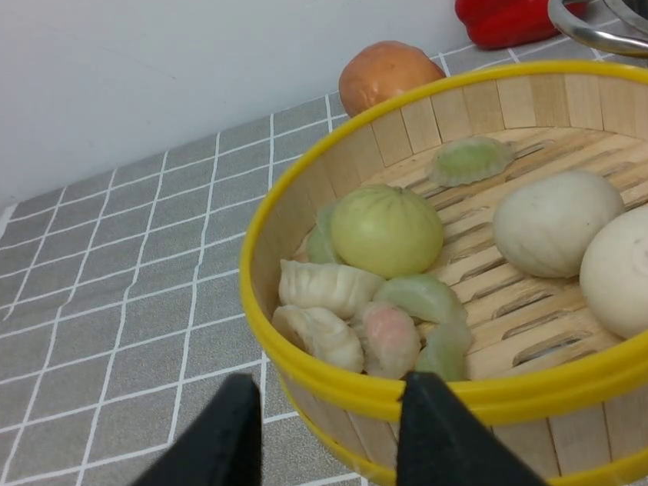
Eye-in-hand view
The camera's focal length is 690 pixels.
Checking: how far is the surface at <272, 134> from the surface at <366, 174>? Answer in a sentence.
Measured in 3D, the distance from the surface at <272, 134> to the surface at <366, 174> is 170 mm.

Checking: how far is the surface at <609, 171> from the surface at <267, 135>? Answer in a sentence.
Measured in 3D, the distance from the surface at <609, 171> to the surface at <267, 135> is 280 mm.

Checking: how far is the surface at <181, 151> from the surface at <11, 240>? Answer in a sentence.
Measured in 3D, the distance from the surface at <181, 151> to the surface at <11, 240> is 150 mm.

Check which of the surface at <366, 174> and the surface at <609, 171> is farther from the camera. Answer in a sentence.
Comparing the surface at <366, 174> with the surface at <609, 171>, the object at greater depth is the surface at <366, 174>.

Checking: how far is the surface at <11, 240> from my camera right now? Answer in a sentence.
The picture puts the surface at <11, 240> at a depth of 547 mm.

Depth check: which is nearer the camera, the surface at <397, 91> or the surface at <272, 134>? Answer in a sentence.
Between the surface at <272, 134> and the surface at <397, 91>, the nearer to the camera turns out to be the surface at <397, 91>.

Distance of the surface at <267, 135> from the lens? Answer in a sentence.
Seen from the camera, the surface at <267, 135> lies at a depth of 538 mm.

